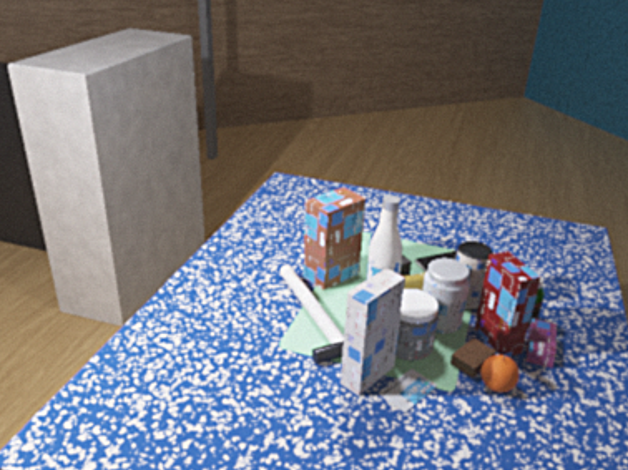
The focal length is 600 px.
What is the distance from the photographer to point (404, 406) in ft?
3.058

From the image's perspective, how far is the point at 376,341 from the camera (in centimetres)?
92.6

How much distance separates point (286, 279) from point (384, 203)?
28.1 centimetres

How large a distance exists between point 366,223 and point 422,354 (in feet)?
1.642

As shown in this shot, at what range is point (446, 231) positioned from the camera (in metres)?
1.431

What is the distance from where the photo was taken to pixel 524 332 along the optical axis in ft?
3.361

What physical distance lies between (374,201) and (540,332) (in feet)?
2.037

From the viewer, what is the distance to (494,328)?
1.047 m

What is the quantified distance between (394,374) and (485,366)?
149 mm

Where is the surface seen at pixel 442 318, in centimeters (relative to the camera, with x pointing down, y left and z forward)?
(14.8, -23.1, 106.6)

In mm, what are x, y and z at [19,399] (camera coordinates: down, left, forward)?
(484, 867, 1807)

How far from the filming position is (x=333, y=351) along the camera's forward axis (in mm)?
1008

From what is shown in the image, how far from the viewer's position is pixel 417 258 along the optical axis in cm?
130.3

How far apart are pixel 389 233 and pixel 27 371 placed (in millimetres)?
1401

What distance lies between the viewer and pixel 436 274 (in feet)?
3.418

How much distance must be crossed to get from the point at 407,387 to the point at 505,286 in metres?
0.236

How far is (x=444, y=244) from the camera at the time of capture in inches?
54.16

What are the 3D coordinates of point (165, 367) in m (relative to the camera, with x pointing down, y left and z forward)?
(0.218, 0.243, 0.997)
